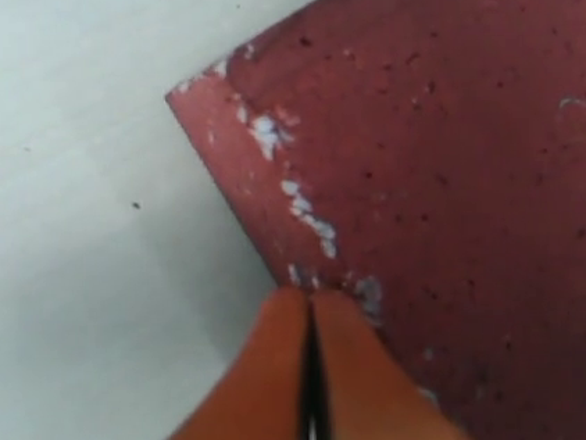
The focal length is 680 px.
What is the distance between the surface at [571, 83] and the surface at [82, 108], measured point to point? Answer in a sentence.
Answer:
The Euclidean distance from the surface at [571, 83] to the surface at [82, 108] measures 10 centimeters.
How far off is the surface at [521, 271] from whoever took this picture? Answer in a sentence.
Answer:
From the lens, the surface at [521, 271] is about 12 centimeters away.
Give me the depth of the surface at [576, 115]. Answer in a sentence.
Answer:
The camera sees the surface at [576, 115] at a depth of 13 centimeters.
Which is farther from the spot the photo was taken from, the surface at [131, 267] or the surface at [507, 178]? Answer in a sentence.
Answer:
Comparing how far the surface at [131, 267] and the surface at [507, 178] are from the camera, the farther is the surface at [131, 267].
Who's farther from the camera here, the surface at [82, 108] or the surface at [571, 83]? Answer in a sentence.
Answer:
Given the surface at [82, 108] and the surface at [571, 83], the farther one from the lens is the surface at [82, 108].
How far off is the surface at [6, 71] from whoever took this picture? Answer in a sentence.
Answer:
The camera is separated from the surface at [6, 71] by 14 centimeters.
